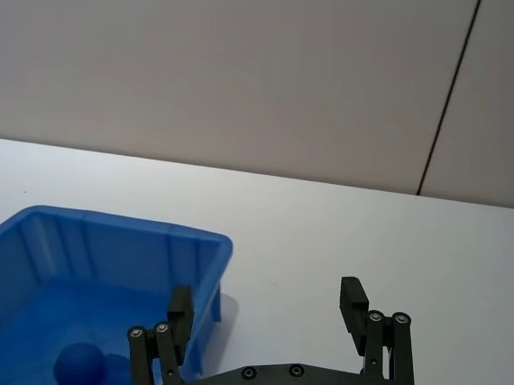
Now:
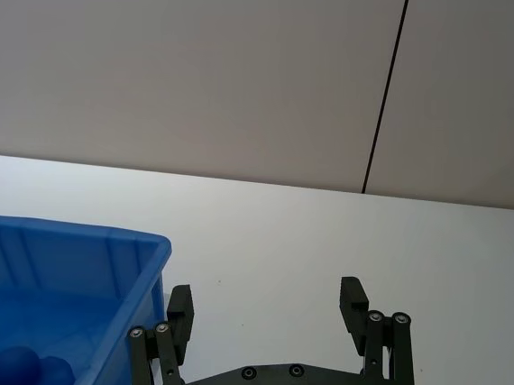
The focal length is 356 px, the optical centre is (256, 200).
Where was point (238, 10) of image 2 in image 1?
[298, 0]
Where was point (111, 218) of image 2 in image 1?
[161, 212]
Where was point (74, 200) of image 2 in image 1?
[124, 192]
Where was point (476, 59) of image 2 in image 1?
out of view
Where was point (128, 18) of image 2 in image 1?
[184, 9]
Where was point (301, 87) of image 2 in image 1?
[360, 82]
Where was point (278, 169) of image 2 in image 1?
[329, 167]
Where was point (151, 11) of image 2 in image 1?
[208, 1]
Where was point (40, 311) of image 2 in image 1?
[97, 305]
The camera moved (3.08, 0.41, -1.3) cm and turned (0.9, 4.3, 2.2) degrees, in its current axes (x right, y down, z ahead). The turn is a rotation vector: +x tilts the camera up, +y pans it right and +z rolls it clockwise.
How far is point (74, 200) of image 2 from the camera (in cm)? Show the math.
Same point in image 1: (124, 192)
Lens distortion: small
Corrected for the turn = (124, 192) rotated by (-0.9, -4.3, -2.2) degrees = (93, 203)
Disparity in x = 93 - 74 = 19 px
Pixels from centre = 93 - 256 = -163 px
Depth = (focal length · move right - pixels from centre · move ahead) / disparity = (356 · 3.08 - (-163) · (-1.3)) / 19 = (1096.48 - 211.9) / 19 = 884.58 / 19 = 46.6 cm
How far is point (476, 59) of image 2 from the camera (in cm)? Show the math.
Same point in image 1: out of view, so can't triangulate
Depth ≈ 42.0 cm
